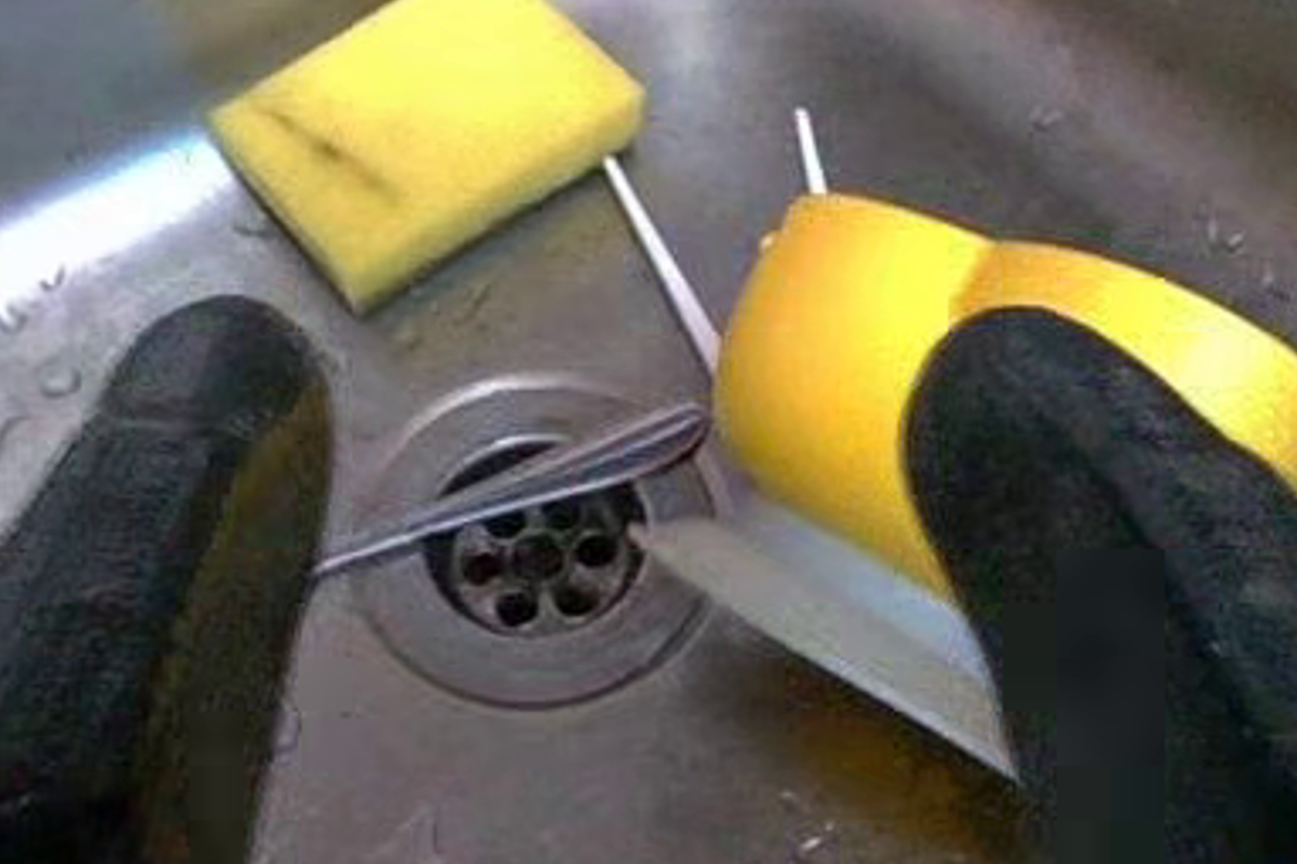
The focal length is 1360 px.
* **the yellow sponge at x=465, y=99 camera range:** 0.351 metres
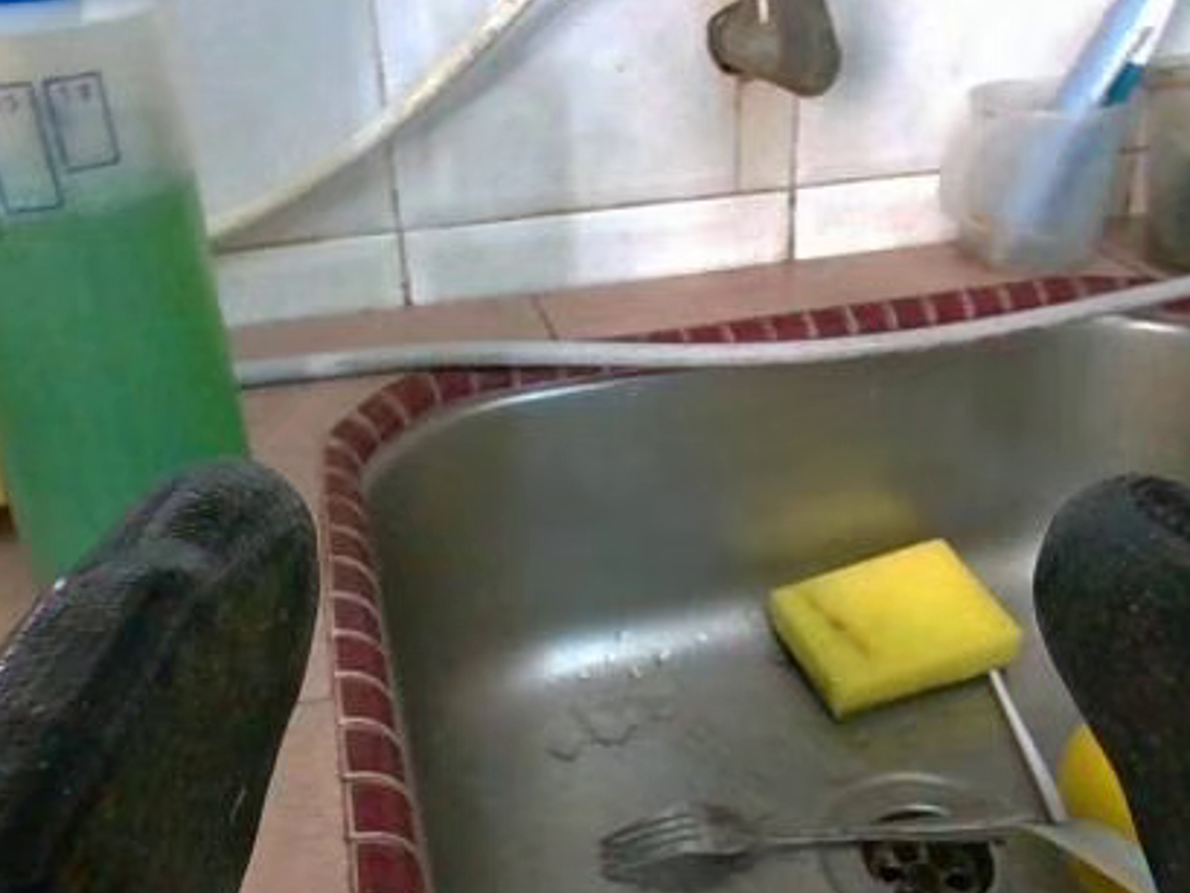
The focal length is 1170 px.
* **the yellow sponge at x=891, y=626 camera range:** 0.530 metres
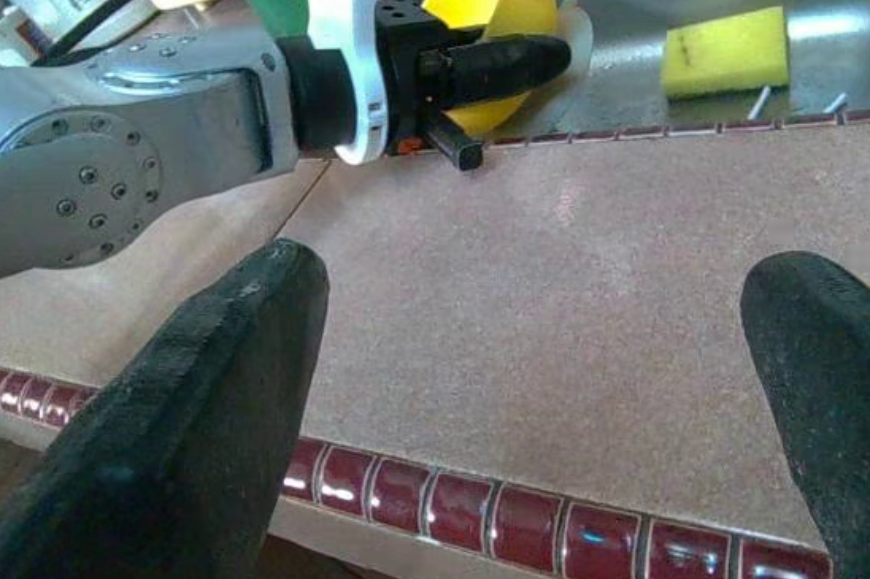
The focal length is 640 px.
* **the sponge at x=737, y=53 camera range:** 0.494 metres
